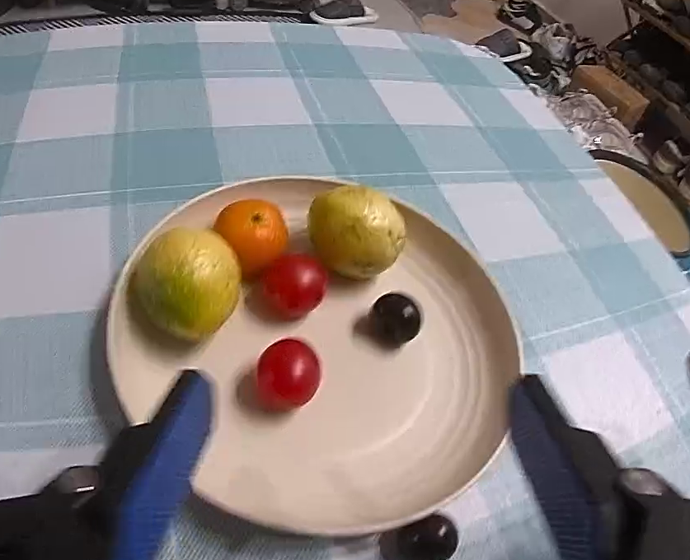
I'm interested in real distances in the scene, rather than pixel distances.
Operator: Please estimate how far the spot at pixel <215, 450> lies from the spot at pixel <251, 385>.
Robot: 3.8 cm
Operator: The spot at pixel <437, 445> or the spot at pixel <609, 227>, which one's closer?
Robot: the spot at pixel <437, 445>
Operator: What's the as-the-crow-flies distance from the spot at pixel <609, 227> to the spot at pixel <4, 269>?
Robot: 43.7 cm
